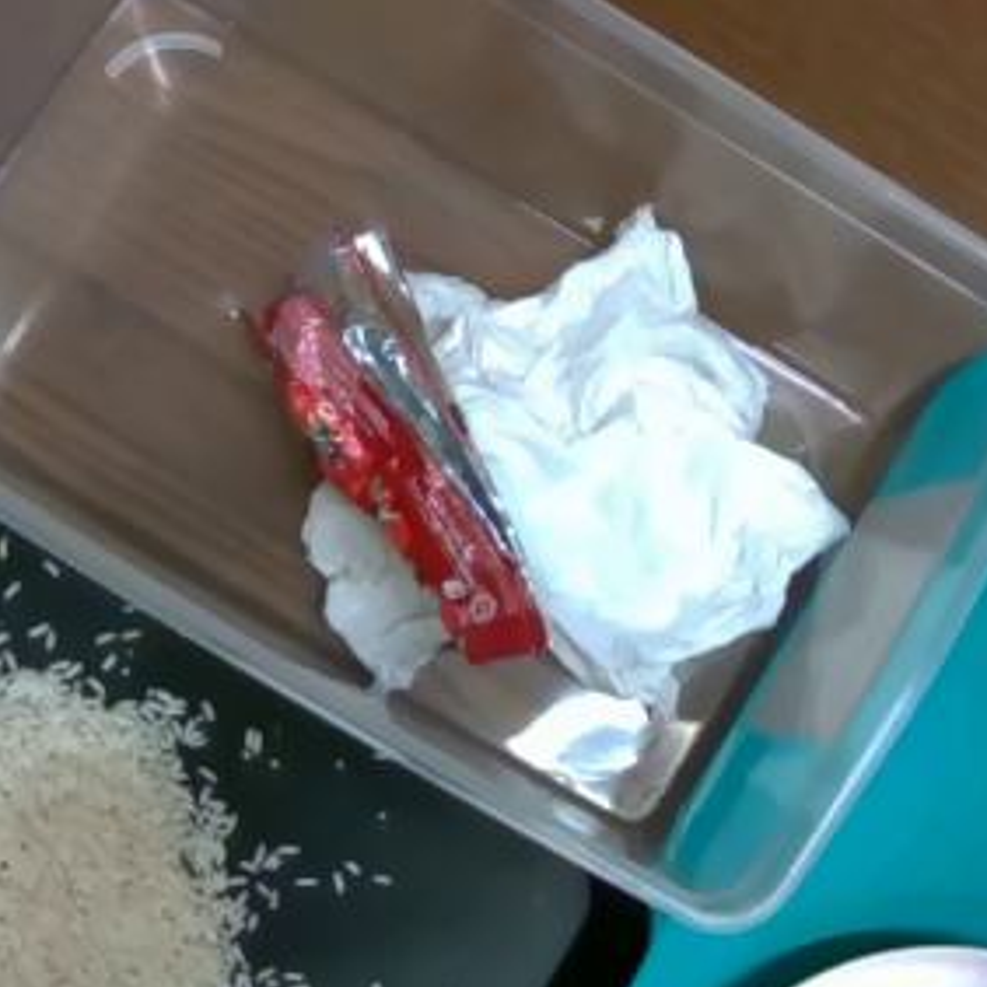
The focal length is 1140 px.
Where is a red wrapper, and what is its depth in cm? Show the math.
Pixel: (337, 330)
Edges: (308, 266), (485, 663)
Size in pixels = sqrt((485 - 308)**2 + (663 - 266)**2) = 435 px
Physical size ~ 12.4 cm
Depth = focal length * physical size / size in pixels = 1140 * 12.4 / 435 = 32.5 cm
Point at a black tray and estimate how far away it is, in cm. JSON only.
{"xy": [498, 943], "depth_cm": 36.2}
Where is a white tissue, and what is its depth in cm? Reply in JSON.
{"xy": [670, 519], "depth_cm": 34.8}
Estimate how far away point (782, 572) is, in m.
0.352
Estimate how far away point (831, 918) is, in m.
0.370
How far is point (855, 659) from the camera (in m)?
0.301
